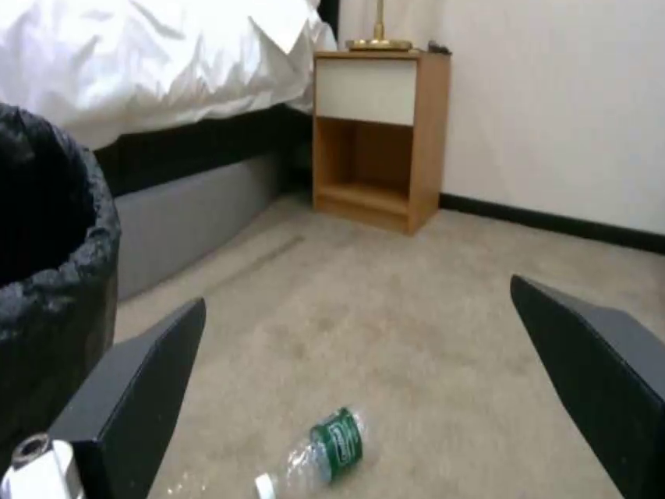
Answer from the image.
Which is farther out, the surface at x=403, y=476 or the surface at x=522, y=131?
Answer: the surface at x=522, y=131
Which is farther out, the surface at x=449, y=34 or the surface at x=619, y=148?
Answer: the surface at x=449, y=34
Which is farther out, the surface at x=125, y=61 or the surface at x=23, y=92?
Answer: the surface at x=125, y=61
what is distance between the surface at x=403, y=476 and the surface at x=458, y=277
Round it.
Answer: approximately 60 cm
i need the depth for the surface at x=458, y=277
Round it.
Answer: approximately 106 cm
